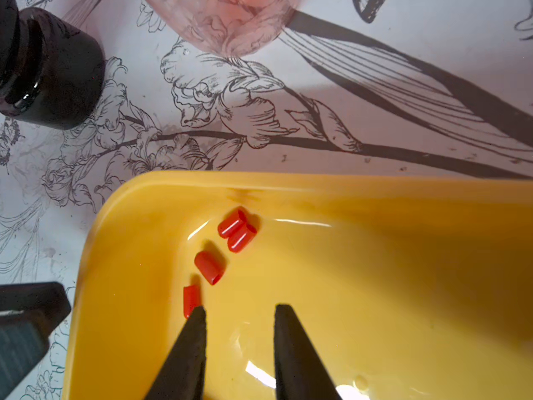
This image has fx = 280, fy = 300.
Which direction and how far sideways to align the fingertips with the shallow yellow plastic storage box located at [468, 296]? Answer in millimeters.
It comes to 92 millimeters to the right.
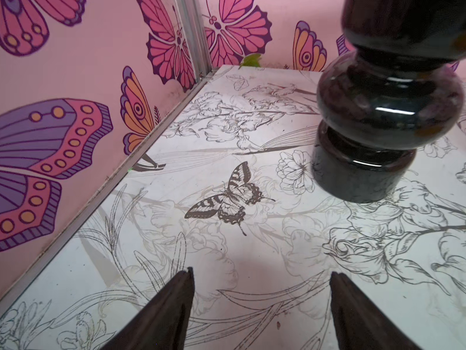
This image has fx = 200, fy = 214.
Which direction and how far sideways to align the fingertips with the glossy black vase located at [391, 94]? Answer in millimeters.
It comes to 85 millimeters to the right.
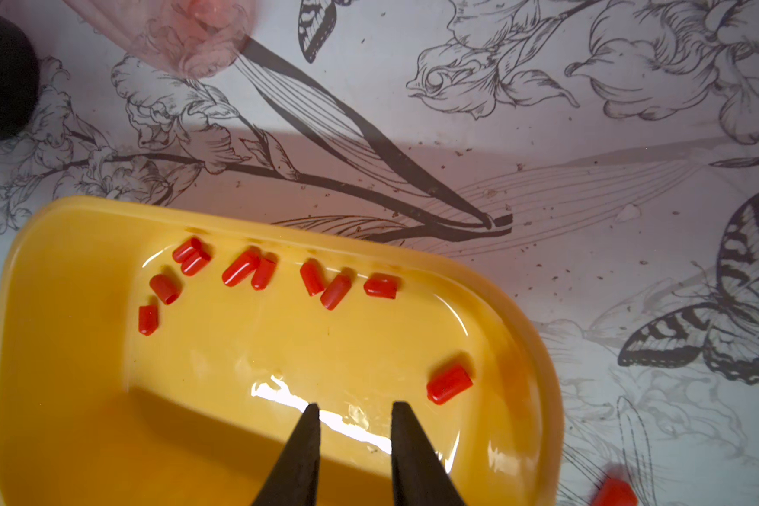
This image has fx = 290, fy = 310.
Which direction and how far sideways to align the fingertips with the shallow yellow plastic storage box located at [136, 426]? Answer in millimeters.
It comes to 149 millimeters to the left.
